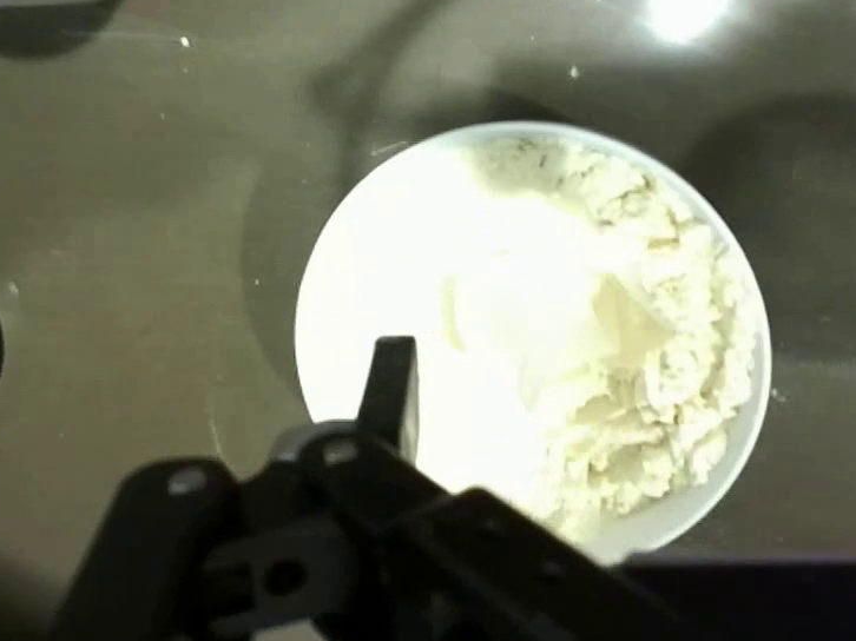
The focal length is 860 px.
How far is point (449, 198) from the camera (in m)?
0.285
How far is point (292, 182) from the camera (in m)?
0.369
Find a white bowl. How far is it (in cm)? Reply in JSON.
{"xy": [757, 377], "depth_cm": 28.1}
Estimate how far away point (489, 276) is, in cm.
29.0
